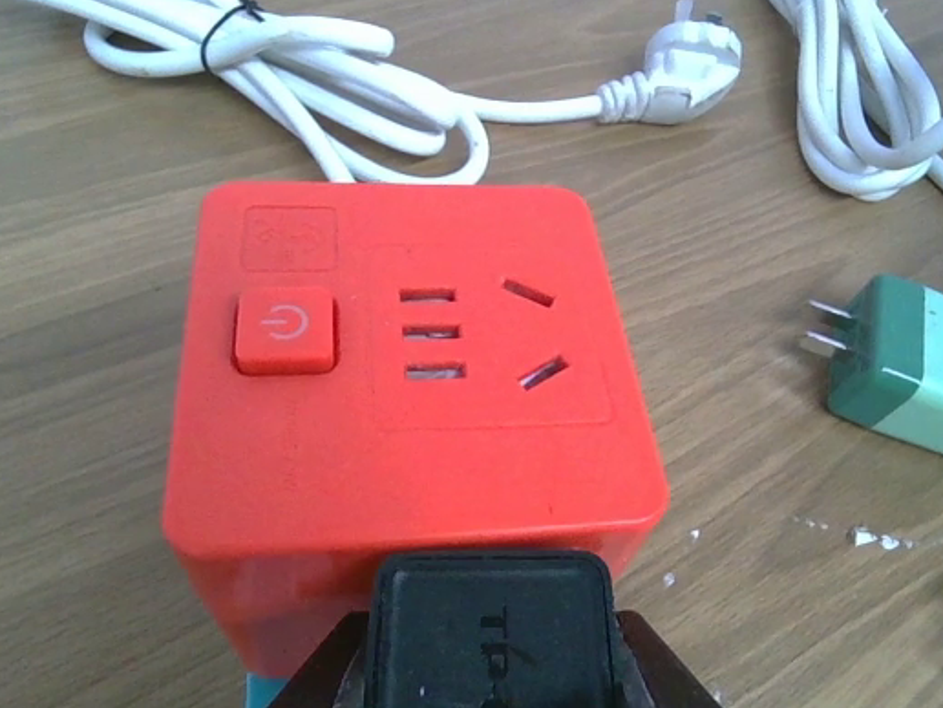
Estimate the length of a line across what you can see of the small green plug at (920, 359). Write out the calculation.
True size ≈ 4.3 cm
Endpoints: (894, 435), (942, 295)
Size in the image = √((942 - 894)² + (435 - 295)²) = 148 px
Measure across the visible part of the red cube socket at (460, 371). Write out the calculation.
True size ≈ 6.0 cm
Endpoints: (170, 455), (621, 326)
Size in the image = √((621 - 170)² + (455 - 326)²) = 469 px
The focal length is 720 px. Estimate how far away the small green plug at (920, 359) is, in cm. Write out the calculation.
Distance = focal length · true size / size in the image = 720 · 4.3 / 148 = 20.9 cm
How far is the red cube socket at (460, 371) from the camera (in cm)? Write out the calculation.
Distance = focal length · true size / size in the image = 720 · 6.0 / 469 = 9.2 cm
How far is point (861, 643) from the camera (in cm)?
17.7
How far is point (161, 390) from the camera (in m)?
0.185
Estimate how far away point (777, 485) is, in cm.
19.7
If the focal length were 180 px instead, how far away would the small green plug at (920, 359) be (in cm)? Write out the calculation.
Distance = focal length · true size / size in the image = 180 · 4.3 / 148 = 5.2 cm
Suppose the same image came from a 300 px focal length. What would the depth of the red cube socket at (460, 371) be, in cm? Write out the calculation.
Distance = focal length · true size / size in the image = 300 · 6.0 / 469 = 3.8 cm
